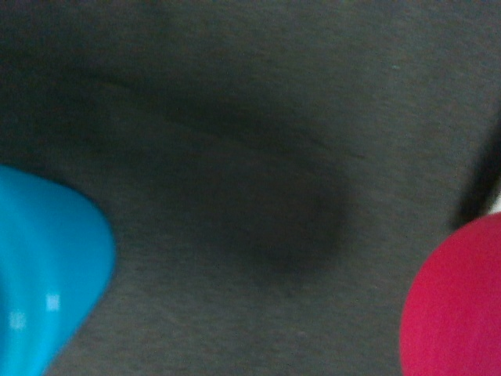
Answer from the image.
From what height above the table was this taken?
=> The camera is at 20.1 centimeters.
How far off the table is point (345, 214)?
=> Its height is 0.0 centimeters.
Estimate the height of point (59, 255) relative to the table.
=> It's 7.6 centimeters up.
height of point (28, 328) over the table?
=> It's 9.3 centimeters up.
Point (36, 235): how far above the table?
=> Its height is 8.4 centimeters.
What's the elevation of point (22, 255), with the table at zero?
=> It's 8.9 centimeters up.
